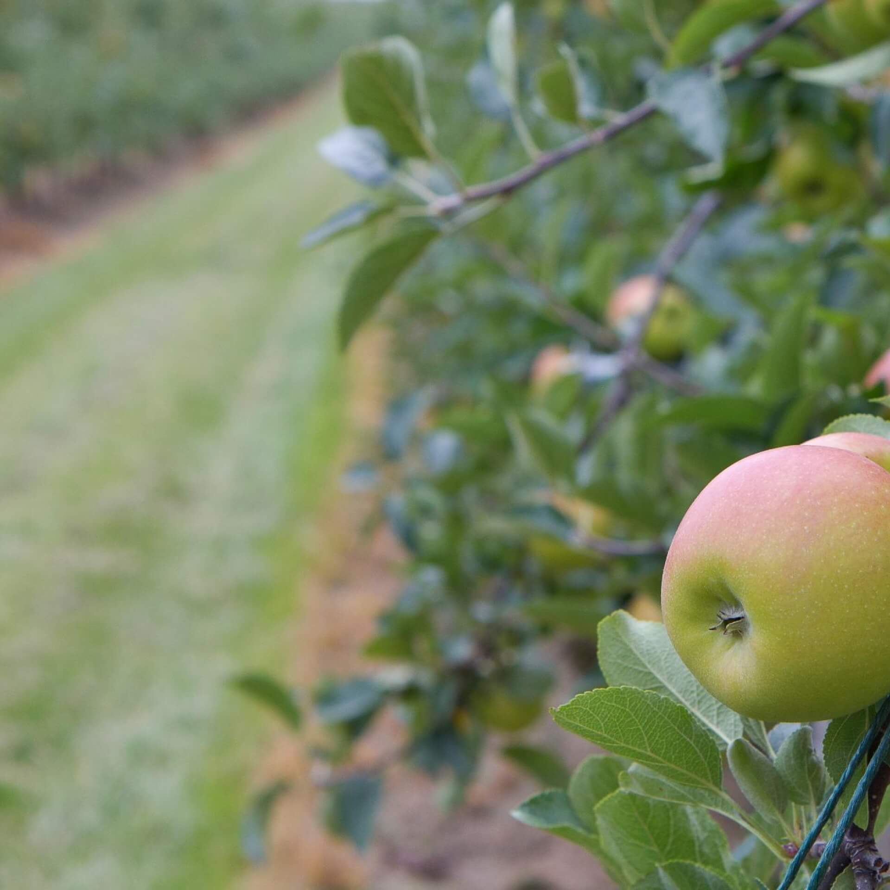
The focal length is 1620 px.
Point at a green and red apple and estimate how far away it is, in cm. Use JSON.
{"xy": [663, 321], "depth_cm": 128.1}
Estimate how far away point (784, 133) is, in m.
1.023
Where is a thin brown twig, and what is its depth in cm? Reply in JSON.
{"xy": [583, 321], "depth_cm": 117.4}
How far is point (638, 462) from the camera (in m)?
0.983
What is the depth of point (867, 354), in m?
0.824
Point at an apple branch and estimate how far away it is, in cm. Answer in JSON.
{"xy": [660, 280], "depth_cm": 111.6}
